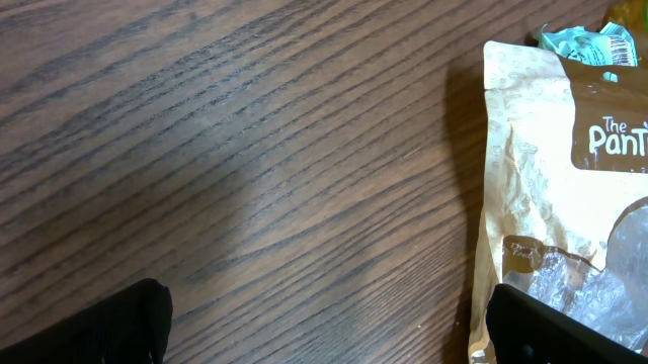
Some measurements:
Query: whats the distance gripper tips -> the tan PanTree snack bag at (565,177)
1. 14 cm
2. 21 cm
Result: 1
